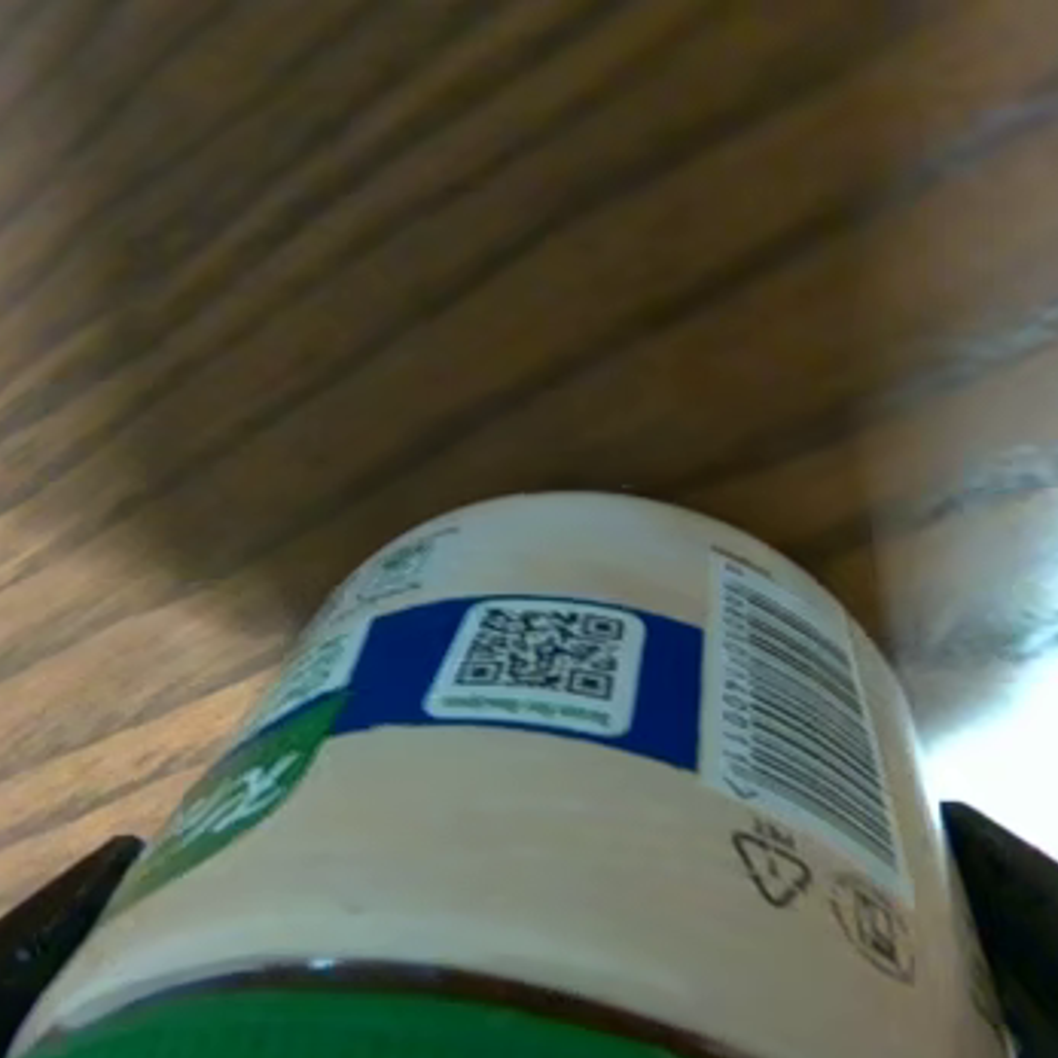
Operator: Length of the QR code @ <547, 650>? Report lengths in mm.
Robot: My estimate is 11mm.
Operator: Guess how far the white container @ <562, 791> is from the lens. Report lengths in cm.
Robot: Close to 6.3cm.
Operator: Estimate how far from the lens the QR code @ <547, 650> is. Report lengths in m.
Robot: 0.075m, roughly.
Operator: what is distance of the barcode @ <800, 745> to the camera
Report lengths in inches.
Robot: Depth: 2.9in.
